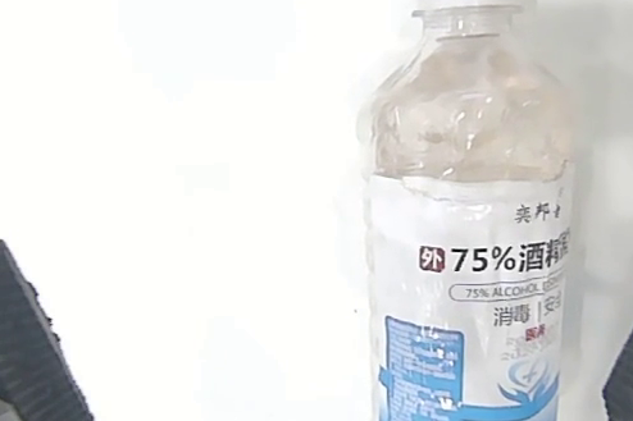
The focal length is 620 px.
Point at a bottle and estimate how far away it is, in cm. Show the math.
Pixel: (468, 207)
Endpoints: (367, 222), (570, 222)
Span in the image = 570 - 367 = 203 px
Physical span ~ 5.8 cm
Depth = focal length * physical span / span in the image = 620 * 5.8 / 203 = 17.7 cm
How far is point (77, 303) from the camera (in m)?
0.296
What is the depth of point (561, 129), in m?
0.166
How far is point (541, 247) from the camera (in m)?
0.171
